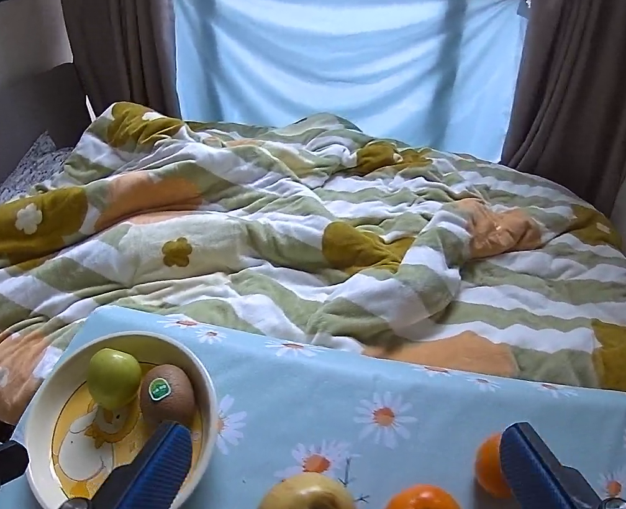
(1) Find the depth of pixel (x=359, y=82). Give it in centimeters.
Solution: 134.3 cm.
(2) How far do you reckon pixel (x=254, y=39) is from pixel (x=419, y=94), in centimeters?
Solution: 66.3 cm.
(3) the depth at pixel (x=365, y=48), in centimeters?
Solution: 126.1 cm.
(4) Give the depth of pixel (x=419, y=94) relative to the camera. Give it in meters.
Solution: 1.318 m.
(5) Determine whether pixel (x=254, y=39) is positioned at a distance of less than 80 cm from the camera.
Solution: Nope.
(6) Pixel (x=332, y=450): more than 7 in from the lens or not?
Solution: Yep.
